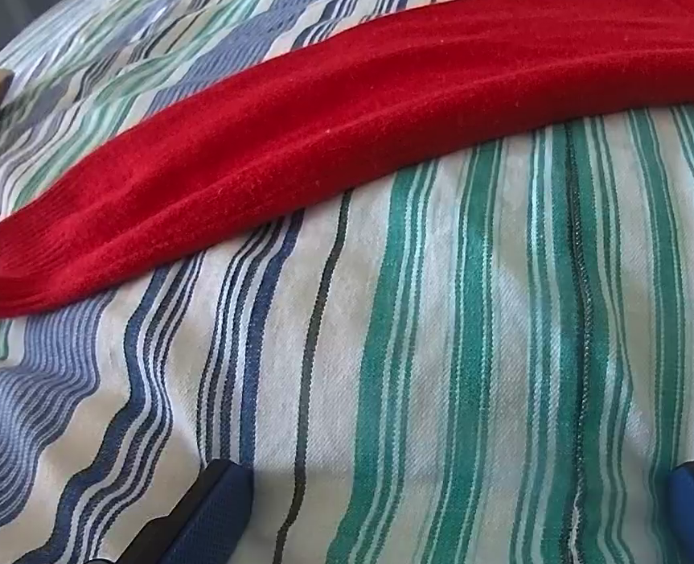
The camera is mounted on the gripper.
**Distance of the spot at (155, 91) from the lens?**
~228 millimeters

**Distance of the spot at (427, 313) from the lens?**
~109 millimeters

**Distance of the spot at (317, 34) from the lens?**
~210 millimeters

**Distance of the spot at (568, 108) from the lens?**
~131 millimeters

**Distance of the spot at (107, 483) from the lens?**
~102 millimeters

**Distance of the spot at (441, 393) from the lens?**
~98 millimeters

